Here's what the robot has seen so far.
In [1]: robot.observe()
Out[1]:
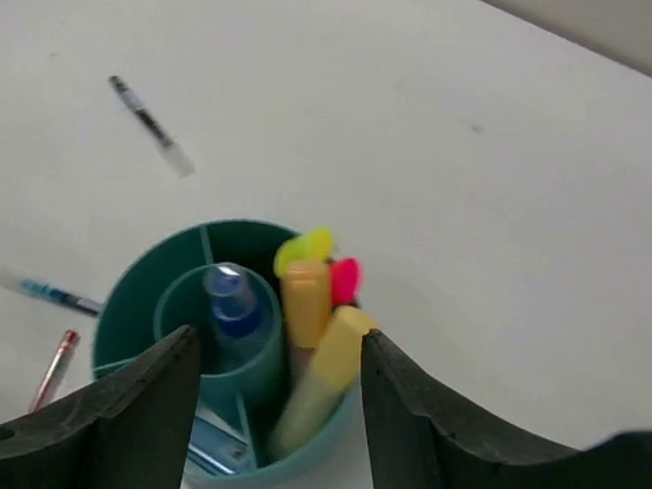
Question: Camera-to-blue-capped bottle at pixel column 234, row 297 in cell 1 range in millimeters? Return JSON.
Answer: {"result_mm": 238}

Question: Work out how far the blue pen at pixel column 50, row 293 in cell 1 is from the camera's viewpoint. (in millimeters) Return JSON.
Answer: {"result_mm": 402}

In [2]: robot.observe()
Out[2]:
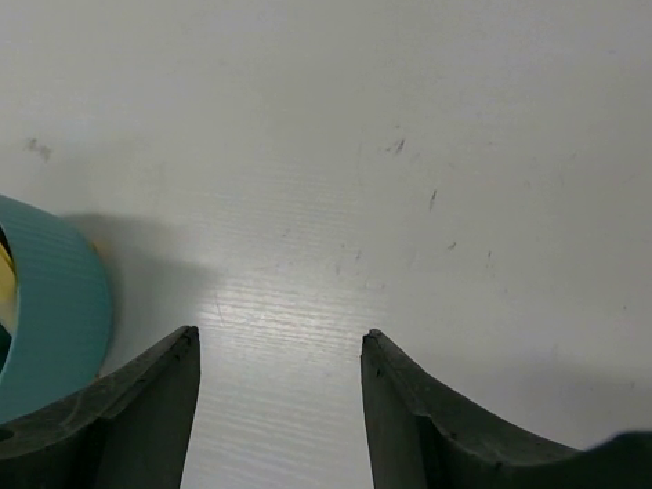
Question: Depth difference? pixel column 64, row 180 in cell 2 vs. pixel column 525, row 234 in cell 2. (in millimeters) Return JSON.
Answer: {"result_mm": 84}

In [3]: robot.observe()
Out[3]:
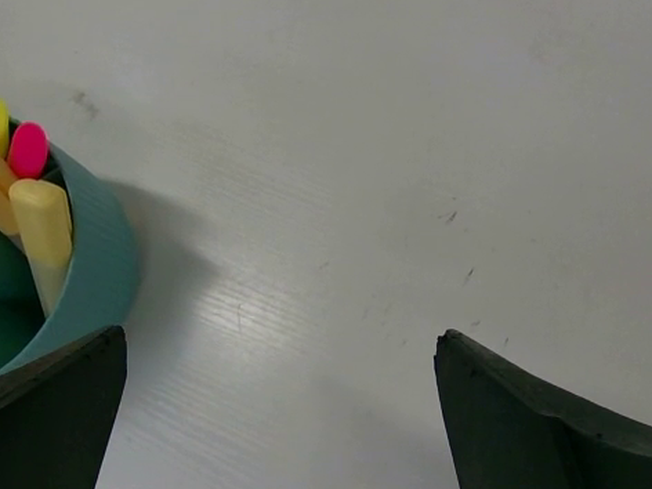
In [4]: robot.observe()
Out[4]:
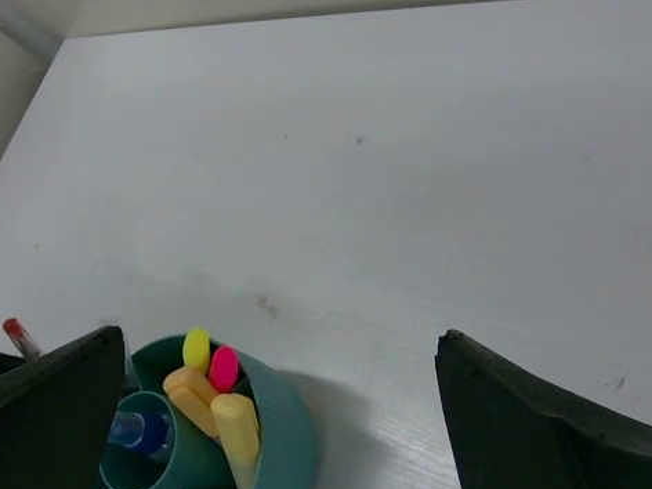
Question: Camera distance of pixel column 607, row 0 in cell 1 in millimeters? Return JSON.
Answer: {"result_mm": 491}

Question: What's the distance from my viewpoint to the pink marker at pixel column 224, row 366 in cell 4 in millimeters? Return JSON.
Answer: {"result_mm": 318}

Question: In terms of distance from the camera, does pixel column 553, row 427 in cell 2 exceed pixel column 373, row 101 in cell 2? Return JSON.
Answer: {"result": false}

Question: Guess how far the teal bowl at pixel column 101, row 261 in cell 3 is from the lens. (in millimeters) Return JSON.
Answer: {"result_mm": 281}

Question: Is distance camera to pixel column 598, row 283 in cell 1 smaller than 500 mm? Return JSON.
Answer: {"result": true}

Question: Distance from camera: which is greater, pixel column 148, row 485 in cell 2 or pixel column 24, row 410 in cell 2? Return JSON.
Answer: {"result": "pixel column 24, row 410 in cell 2"}

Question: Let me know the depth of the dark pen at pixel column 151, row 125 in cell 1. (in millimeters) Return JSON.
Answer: {"result_mm": 487}

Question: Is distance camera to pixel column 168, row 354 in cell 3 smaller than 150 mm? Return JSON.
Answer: {"result": false}

